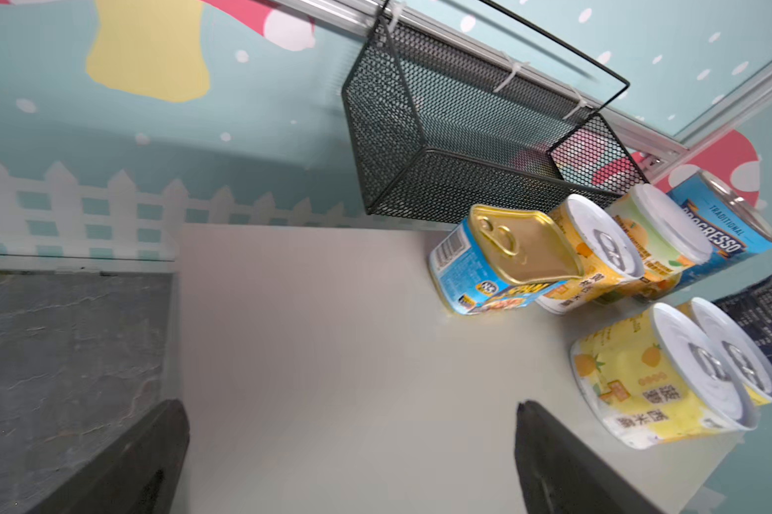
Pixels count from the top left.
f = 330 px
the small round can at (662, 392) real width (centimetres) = 9
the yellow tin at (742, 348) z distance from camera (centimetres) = 25
